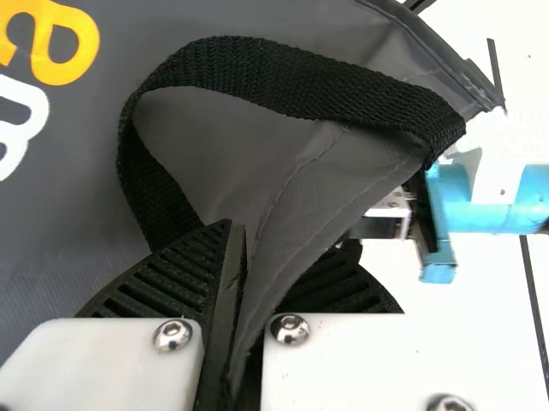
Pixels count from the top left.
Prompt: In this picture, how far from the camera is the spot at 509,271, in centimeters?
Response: Maybe 46.8 centimeters.

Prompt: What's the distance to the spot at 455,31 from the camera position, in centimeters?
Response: About 48.3 centimeters from the camera.

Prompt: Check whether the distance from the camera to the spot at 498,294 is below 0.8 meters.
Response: yes

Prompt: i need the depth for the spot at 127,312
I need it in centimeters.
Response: About 8.2 centimeters from the camera.

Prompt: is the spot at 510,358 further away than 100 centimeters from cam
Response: no

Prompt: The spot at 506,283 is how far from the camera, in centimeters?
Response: 46.2 centimeters from the camera.

